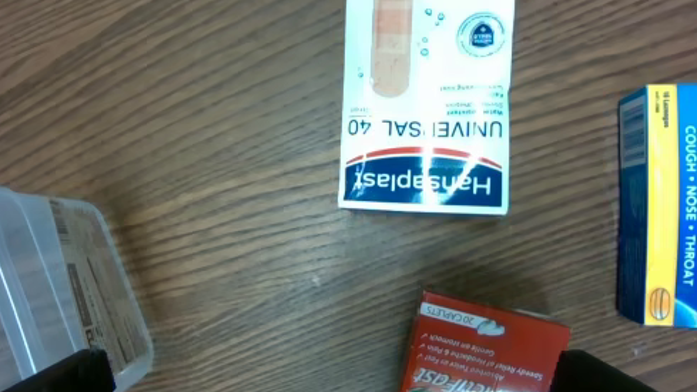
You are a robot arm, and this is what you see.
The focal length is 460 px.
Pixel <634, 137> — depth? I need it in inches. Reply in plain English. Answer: Looks like 9.1 in.
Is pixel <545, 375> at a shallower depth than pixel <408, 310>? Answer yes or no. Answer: yes
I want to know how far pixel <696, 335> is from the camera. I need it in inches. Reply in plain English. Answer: Approximately 9.4 in.
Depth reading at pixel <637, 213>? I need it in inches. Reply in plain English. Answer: Somewhere near 8.9 in.
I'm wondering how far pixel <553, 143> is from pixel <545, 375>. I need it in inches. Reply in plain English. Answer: Just about 4.6 in.
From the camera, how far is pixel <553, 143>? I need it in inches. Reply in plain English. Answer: It's 9.9 in away.
